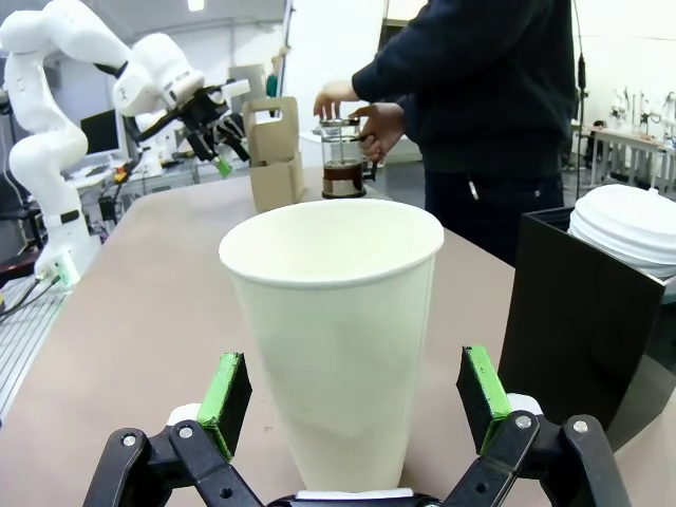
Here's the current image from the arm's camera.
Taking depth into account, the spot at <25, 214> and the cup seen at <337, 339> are 2.764 m apart.
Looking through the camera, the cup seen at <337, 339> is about 0.124 m away.
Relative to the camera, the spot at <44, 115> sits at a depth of 0.698 m.
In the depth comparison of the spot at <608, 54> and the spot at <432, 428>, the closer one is the spot at <432, 428>.
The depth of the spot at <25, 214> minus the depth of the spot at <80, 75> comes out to -2.907 m.
